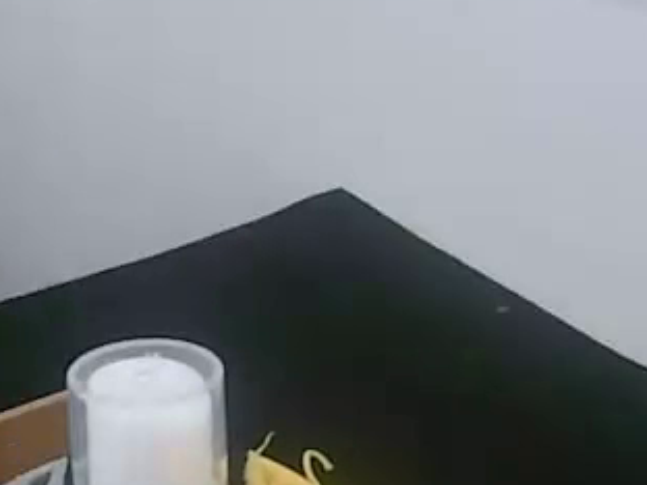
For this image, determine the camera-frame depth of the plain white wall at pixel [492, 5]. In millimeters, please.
Depth: 714 mm.
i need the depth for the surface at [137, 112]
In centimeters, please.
The surface at [137, 112] sits about 101.7 cm away.
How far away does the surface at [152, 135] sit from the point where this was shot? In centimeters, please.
The depth is 101.0 cm.
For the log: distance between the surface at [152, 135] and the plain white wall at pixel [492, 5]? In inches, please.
Best guess: 16.8 in.
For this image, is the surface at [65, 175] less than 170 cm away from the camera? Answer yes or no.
Yes.
